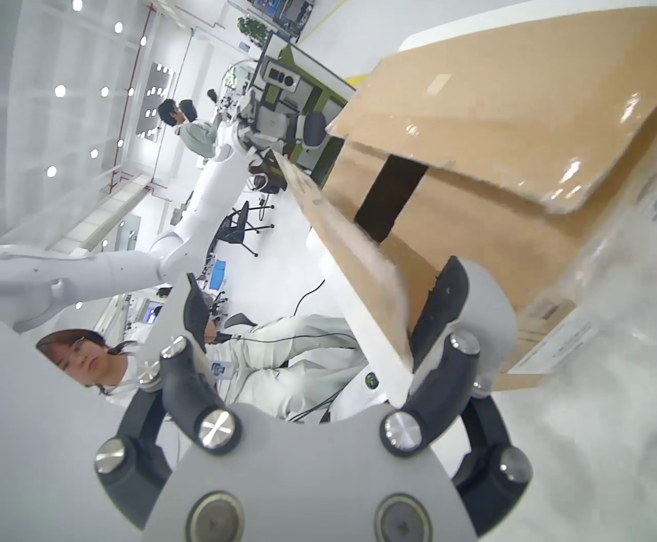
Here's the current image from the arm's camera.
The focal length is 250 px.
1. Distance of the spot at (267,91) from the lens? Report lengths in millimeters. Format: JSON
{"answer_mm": 398}
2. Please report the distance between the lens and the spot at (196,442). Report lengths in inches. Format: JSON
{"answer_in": 2.1}
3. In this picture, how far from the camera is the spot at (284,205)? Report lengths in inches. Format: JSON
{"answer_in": 121.8}
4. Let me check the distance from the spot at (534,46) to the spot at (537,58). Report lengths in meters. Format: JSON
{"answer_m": 0.010}
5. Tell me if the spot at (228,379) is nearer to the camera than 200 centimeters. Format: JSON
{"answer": true}
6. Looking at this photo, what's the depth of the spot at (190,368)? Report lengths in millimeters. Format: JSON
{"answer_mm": 73}
